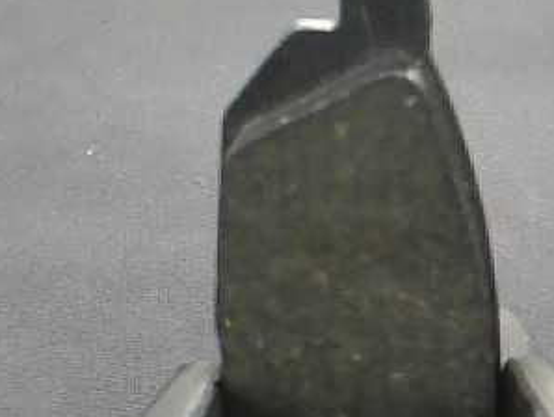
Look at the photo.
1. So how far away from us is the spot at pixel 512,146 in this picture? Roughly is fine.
In this image, the depth of the spot at pixel 512,146 is roughly 22 inches.
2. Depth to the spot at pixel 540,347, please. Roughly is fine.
The z-distance from the camera to the spot at pixel 540,347 is 17 inches.
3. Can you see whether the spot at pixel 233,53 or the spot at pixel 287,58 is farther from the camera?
Comparing the spot at pixel 287,58 and the spot at pixel 233,53, the more distant object is the spot at pixel 233,53.
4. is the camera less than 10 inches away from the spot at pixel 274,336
Yes.
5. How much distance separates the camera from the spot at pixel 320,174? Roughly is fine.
From the look of it, the spot at pixel 320,174 is 5 inches from the camera.
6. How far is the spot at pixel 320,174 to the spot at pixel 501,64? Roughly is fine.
The distance separating the spot at pixel 320,174 and the spot at pixel 501,64 is roughly 21 inches.
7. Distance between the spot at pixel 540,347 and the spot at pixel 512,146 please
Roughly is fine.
In the real scene, the spot at pixel 540,347 and the spot at pixel 512,146 are separated by 6 inches, point to point.
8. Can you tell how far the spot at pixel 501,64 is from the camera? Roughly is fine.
The spot at pixel 501,64 is at a depth of 25 inches.
